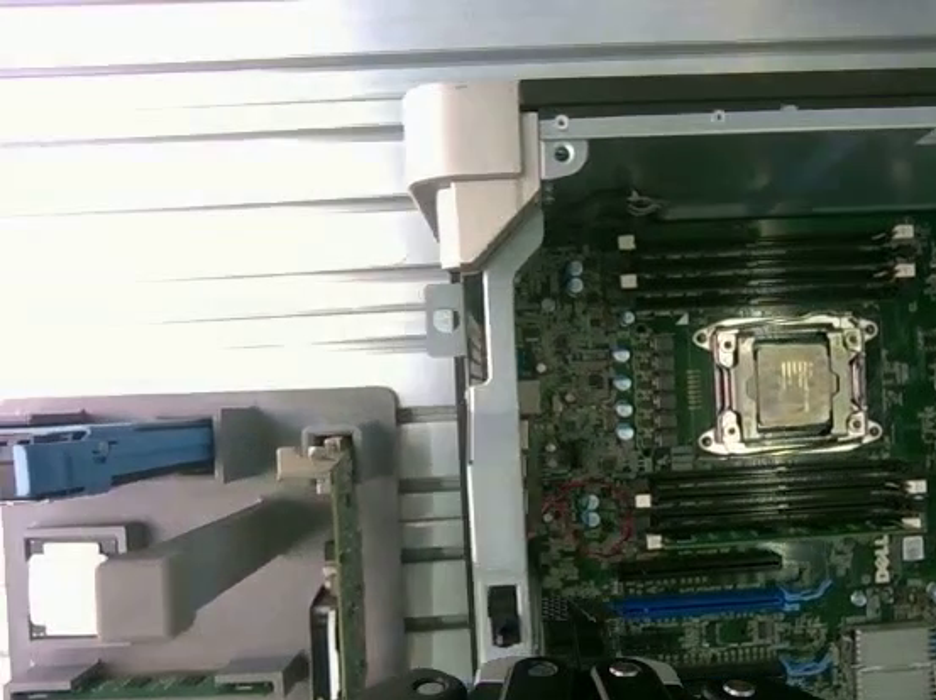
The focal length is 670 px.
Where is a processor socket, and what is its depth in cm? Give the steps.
Location: (787, 372)
Edges: (715, 388), (866, 381)
Span in the image = sqrt((866 - 715)**2 + (388 - 381)**2) = 151 px
Real span ~ 8.2 cm
Depth = focal length * real span / span in the image = 670 * 8.2 / 151 = 36.4 cm
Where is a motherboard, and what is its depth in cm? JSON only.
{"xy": [750, 396], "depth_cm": 35.7}
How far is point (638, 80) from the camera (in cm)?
20.5
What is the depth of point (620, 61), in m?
0.37
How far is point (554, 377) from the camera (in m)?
0.36
